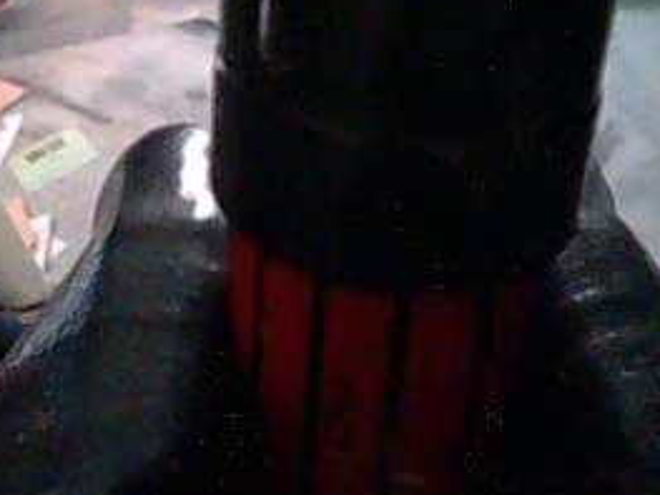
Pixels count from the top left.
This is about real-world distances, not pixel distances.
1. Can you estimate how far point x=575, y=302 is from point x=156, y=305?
2.8 centimetres
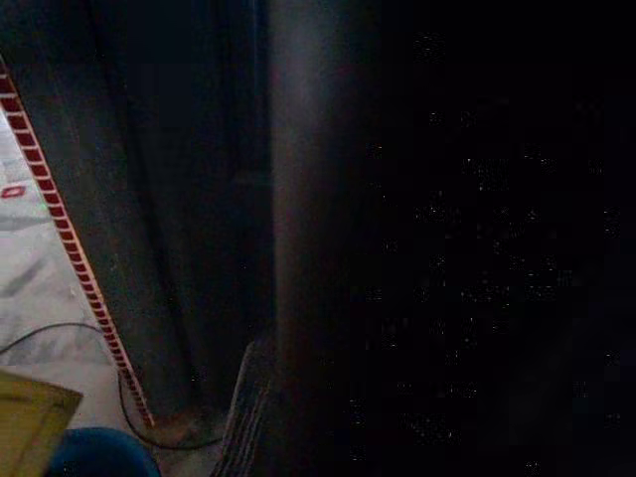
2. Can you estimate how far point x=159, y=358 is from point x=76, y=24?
58.7 centimetres
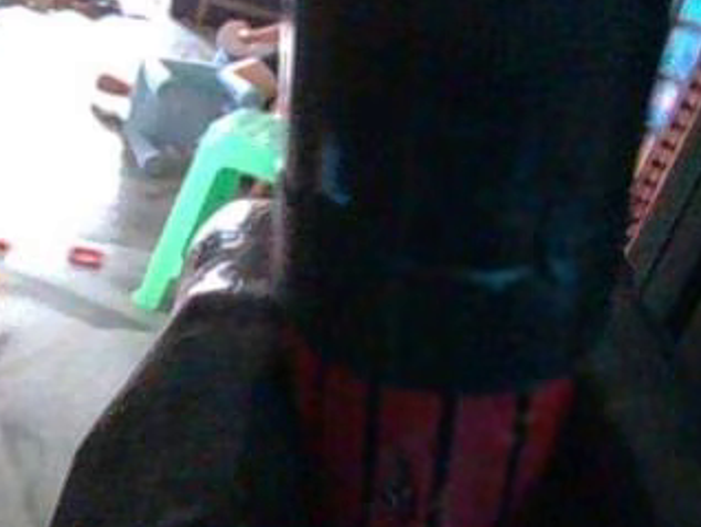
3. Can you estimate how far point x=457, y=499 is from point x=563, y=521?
0.8 centimetres
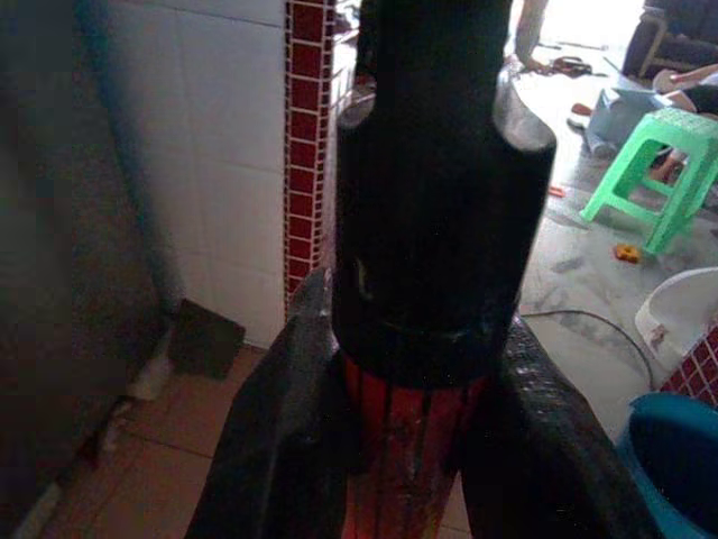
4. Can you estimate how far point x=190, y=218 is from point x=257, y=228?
14.5 centimetres
